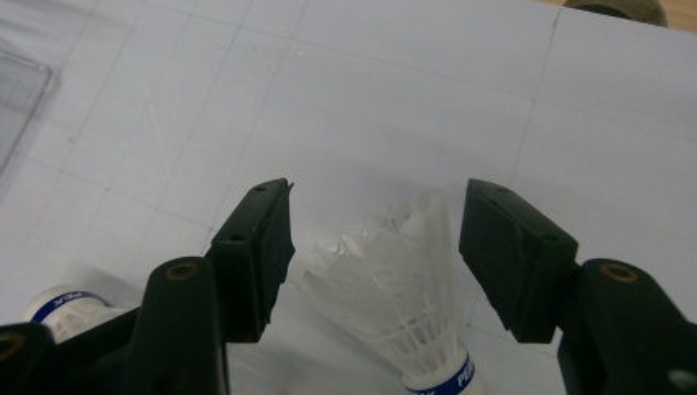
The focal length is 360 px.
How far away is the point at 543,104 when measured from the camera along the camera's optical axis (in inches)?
6.24

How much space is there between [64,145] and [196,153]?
0.244 ft

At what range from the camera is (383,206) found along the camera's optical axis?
158 mm

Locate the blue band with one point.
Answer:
[452,382]

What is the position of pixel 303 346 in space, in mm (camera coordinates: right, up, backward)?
(-19, -63, -151)

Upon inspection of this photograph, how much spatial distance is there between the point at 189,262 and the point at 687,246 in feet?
0.591

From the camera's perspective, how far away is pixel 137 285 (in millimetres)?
165

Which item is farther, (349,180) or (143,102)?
(143,102)

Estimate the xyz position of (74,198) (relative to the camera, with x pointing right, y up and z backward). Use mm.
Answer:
(-137, -1, -178)

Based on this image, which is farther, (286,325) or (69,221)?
(69,221)

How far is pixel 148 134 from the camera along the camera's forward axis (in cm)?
18.0

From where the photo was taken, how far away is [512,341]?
0.141m

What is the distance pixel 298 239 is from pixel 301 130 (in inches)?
2.02

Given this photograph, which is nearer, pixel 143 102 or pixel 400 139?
pixel 400 139

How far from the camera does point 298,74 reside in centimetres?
17.6

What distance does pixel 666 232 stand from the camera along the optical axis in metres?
0.142

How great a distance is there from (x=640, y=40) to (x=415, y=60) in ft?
0.327

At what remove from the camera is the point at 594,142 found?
0.501ft
